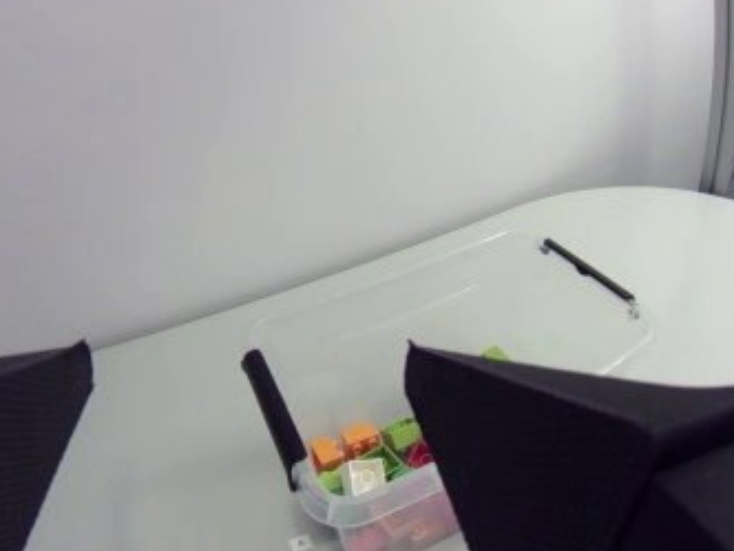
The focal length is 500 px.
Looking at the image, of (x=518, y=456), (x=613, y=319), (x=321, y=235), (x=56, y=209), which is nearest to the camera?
(x=518, y=456)

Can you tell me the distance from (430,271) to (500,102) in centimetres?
46.3

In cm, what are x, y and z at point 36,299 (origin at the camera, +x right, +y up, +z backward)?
(-42.7, -4.1, -55.4)

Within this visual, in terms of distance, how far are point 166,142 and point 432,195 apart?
1.366ft

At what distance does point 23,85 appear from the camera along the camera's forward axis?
16.88 inches

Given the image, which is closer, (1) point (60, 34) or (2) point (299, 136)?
(1) point (60, 34)

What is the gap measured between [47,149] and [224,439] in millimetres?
389

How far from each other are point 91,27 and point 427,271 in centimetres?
43.8

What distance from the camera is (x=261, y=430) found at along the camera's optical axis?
0.51 metres

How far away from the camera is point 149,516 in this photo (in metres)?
0.41

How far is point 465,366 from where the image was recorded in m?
0.09

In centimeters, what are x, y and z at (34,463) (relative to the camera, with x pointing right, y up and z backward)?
(-5.5, -3.4, -6.8)

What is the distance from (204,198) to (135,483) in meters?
0.36

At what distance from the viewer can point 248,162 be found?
613mm

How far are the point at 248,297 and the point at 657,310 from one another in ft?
1.92

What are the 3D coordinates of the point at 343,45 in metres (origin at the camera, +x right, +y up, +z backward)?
(-0.020, 0.294, -0.599)

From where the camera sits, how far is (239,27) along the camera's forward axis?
0.53m

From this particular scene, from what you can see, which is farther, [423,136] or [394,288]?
[423,136]

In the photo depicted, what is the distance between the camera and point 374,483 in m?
0.41

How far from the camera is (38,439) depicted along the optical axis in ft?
0.23

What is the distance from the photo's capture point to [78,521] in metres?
0.40

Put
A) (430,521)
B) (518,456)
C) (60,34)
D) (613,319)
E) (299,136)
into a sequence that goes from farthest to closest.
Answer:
(299,136) → (60,34) → (613,319) → (430,521) → (518,456)

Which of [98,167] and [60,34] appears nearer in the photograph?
[60,34]
